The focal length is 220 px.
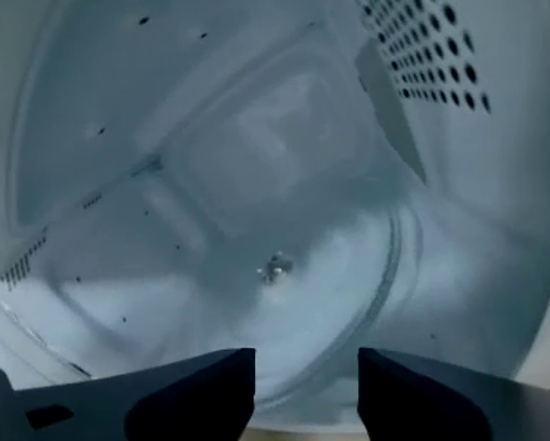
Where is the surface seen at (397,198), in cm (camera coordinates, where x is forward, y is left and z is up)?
(17.1, -10.4, 2.1)

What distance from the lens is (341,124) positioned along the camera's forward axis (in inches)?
9.93

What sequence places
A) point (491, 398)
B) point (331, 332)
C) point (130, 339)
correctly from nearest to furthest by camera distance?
point (491, 398) → point (331, 332) → point (130, 339)

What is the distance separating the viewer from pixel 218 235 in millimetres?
366

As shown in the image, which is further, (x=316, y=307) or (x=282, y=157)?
(x=282, y=157)

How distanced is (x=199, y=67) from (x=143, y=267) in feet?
0.77

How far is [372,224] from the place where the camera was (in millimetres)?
171

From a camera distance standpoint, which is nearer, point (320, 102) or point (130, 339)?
point (130, 339)

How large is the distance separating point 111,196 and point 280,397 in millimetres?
279

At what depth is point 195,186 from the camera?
34.3cm

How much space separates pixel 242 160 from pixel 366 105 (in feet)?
0.58

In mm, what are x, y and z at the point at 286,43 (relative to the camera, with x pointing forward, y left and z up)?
(204, -6, 188)

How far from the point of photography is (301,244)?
0.22 m

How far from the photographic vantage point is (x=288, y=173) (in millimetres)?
306

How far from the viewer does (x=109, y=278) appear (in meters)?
0.22

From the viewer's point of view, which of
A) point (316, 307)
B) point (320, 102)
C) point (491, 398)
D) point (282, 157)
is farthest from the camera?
point (282, 157)

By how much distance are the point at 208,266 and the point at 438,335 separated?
0.30m

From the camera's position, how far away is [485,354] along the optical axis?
54mm

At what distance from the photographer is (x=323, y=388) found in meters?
0.09

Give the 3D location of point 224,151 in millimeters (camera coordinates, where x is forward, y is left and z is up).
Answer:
(306, 71, 97)

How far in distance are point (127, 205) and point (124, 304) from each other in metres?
0.12

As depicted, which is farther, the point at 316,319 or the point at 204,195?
the point at 204,195

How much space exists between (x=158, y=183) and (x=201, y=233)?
3.90 inches
